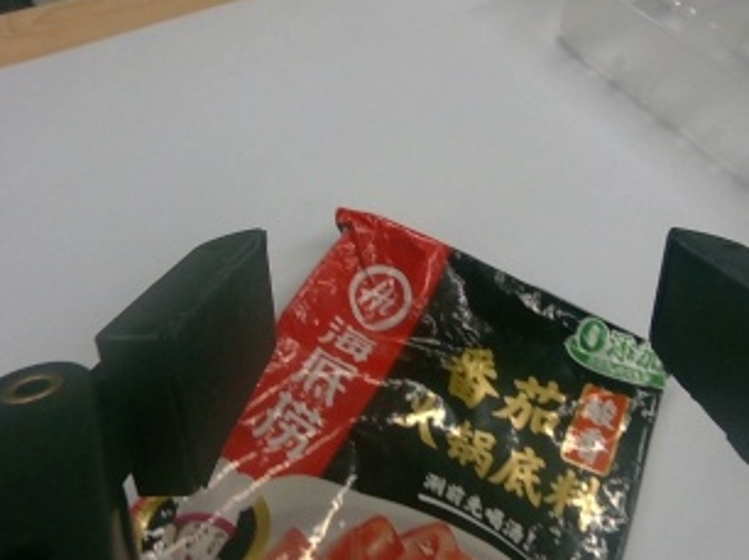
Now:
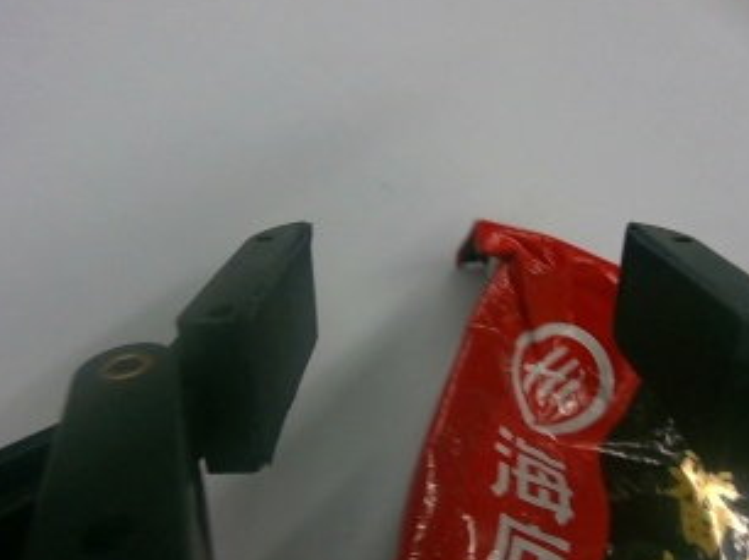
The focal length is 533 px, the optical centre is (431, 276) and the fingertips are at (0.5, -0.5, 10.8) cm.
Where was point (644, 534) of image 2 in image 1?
[417, 378]
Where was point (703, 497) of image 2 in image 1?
[473, 376]
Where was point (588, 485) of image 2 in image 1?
[386, 352]
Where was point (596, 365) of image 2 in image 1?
[403, 291]
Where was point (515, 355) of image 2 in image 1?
[353, 281]
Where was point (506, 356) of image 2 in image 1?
[346, 281]
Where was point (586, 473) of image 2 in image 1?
[388, 348]
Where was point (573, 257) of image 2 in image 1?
[389, 226]
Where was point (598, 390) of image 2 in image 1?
[403, 305]
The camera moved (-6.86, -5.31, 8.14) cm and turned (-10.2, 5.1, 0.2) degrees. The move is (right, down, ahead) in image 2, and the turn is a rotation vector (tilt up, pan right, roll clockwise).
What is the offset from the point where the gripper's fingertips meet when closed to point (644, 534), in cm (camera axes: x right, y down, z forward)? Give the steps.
Match in image 1: (417, 378)
Lens distortion: small
With the camera's turn undone = (417, 378) rotated by (10.2, -5.1, -0.2) degrees = (370, 282)
Shift in x = 370 - 644 = -274 px
Pixels from centre = 370 - 431 = -61 px
Depth = (focal length * move right - pixels from centre * move ahead) / shift = (533 * (-6.86) - (-61) * 8.14) / (-274) = (-3656.38 - (-496.54)) / (-274) = -3159.84 / (-274) = 11.5 cm
Right of the camera = (x - centre x) * depth / focal length = (644 - 431) * 11.5 / 533 = 4.6 cm
Down from the camera = (y - centre y) * depth / focal length = (534 - 276) * 11.5 / 533 = 5.6 cm
From the fingertips = (right, down, depth) - fingertips = (4.6, 5.6, 11.5) - (0.5, -0.5, 10.8) = (4.1, 6.1, 0.7) cm
Between the fingers? no
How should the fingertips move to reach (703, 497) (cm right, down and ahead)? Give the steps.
Match in image 1: (473, 376)
Lens distortion: small
With the camera's turn undone = (473, 376) rotated by (10.2, -5.1, -0.2) degrees = (425, 280)
Shift in x = 425 - 703 = -278 px
Pixels from centre = 425 - 431 = -6 px
Depth = (focal length * move right - pixels from centre * move ahead) / shift = (533 * (-6.86) - (-6) * 8.14) / (-278) = (-3656.38 - (-48.84)) / (-278) = -3607.54 / (-278) = 13.0 cm
Right of the camera = (x - centre x) * depth / focal length = (703 - 431) * 13.0 / 533 = 6.6 cm
Down from the camera = (y - centre y) * depth / focal length = (497 - 276) * 13.0 / 533 = 5.4 cm
From the fingertips = (right, down, depth) - fingertips = (6.6, 5.4, 13.0) - (0.5, -0.5, 10.8) = (6.1, 5.9, 2.2) cm
Between the fingers? no
